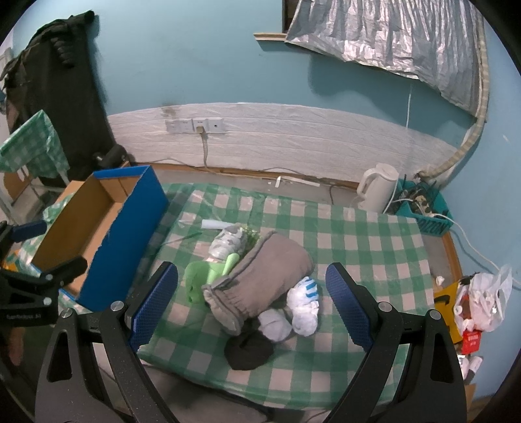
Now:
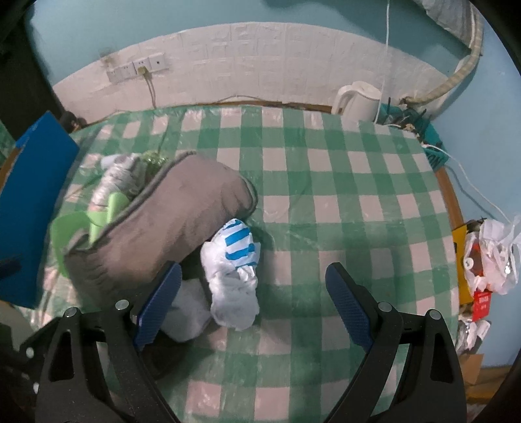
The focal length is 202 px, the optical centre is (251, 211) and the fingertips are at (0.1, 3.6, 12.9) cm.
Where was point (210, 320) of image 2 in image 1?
[291, 330]
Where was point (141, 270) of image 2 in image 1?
[264, 301]
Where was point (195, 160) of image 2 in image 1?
[278, 237]
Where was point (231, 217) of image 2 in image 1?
[304, 275]
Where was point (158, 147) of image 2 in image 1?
[247, 221]
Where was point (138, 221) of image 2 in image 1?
[255, 273]
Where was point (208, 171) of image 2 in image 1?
[288, 246]
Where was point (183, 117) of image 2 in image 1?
[264, 202]
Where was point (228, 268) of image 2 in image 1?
[306, 301]
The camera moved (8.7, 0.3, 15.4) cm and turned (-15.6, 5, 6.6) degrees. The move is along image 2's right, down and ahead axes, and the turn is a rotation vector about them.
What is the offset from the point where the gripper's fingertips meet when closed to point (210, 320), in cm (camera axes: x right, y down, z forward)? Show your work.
In image 1: (291, 330)
Lens distortion: too large to triangulate
Depth by eye ≈ 16.3 cm
Right of the camera ≈ -3.8 cm
Down from the camera ≈ 10.1 cm
From the fingertips = (right, down, depth) − fingertips = (-3.8, 10.1, 16.3) − (0.1, 3.6, 12.9) = (-3.9, 6.5, 3.4) cm
Between the fingers? no
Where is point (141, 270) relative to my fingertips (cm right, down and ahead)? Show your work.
In image 1: (264, 301)
Lens distortion: too large to triangulate
Depth by eye ≈ 13.7 cm
Right of the camera ≈ -8.6 cm
Down from the camera ≈ 4.7 cm
From the fingertips = (right, down, depth) − fingertips = (-8.6, 4.7, 13.7) − (0.1, 3.6, 12.9) = (-8.7, 1.1, 0.8) cm
Between the fingers? no
